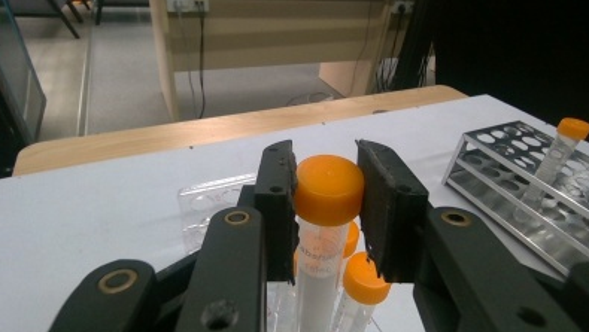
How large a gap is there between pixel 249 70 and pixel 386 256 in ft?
8.18

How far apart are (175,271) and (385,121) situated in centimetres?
49.4

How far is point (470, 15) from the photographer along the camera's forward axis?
1302 millimetres

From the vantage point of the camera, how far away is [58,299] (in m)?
0.24

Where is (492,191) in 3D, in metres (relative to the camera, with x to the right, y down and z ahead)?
(0.222, 0.028, 0.362)

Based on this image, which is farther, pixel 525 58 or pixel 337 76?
pixel 337 76

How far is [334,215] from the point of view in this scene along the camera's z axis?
9.3 centimetres

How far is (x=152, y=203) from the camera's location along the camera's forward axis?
32.9 cm

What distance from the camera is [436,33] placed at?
1.50 meters

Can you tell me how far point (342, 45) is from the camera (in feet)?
5.67

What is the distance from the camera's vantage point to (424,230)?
7.2 cm

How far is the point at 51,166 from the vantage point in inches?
15.40

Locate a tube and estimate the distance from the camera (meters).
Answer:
(327,209), 0.092 meters

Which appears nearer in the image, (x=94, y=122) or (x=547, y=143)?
(x=547, y=143)

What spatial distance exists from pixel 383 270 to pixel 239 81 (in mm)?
2297

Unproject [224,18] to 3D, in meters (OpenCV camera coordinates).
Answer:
(-0.313, -0.658, 1.432)

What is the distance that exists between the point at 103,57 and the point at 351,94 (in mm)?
1966
